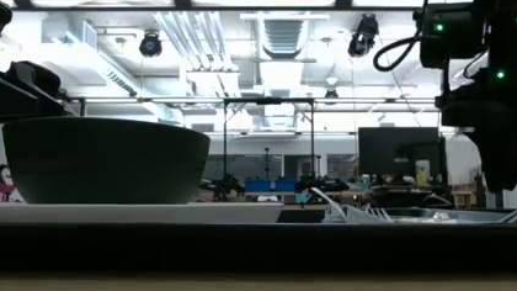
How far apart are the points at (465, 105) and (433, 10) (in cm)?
14.7
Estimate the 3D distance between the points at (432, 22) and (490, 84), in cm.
9.8
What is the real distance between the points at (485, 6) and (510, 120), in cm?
14.7
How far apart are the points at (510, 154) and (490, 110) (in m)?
0.073
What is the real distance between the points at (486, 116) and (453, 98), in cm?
9.0
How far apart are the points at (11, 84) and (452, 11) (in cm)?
48.4
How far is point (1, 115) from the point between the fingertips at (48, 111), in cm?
3.3
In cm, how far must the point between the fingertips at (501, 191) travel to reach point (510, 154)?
6.1
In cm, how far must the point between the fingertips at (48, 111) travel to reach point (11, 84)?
6.1
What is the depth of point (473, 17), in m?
0.462
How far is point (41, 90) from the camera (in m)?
0.439
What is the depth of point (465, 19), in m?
0.464
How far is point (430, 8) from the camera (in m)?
0.499
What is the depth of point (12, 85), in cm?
36.5
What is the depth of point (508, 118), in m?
0.414
